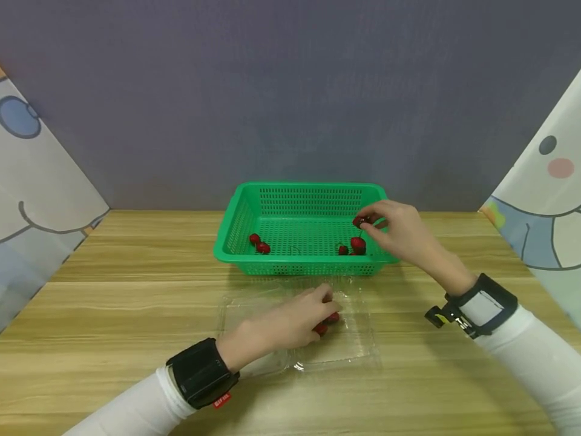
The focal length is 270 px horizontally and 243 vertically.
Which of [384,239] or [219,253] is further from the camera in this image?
[219,253]

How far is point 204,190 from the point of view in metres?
0.680

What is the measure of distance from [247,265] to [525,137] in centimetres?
64.7

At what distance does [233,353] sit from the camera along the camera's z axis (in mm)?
330

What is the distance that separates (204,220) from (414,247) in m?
0.513

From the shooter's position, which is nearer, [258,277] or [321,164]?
[258,277]

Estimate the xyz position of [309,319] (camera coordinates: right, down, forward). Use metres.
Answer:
(0.028, 0.157, 0.381)

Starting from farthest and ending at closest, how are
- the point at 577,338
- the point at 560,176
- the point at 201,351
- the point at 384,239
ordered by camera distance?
the point at 560,176 > the point at 577,338 > the point at 384,239 > the point at 201,351

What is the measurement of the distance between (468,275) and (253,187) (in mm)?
484

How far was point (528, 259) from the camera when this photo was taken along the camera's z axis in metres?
0.542

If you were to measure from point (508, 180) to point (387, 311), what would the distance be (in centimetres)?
46.1

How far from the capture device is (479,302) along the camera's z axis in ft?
1.000

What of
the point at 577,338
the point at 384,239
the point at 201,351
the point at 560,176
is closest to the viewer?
the point at 201,351

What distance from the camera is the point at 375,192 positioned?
0.628m

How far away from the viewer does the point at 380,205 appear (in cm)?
39.6

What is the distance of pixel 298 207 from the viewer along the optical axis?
695mm

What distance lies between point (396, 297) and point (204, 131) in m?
0.521

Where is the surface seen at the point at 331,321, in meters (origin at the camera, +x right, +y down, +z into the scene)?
(0.074, 0.202, 0.478)

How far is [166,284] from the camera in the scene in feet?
1.870

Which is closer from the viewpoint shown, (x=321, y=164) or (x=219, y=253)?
(x=219, y=253)

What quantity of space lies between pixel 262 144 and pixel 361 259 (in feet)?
1.105

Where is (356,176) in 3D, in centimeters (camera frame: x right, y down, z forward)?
(15.7, -11.0, 63.6)

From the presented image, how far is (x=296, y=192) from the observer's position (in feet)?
2.187
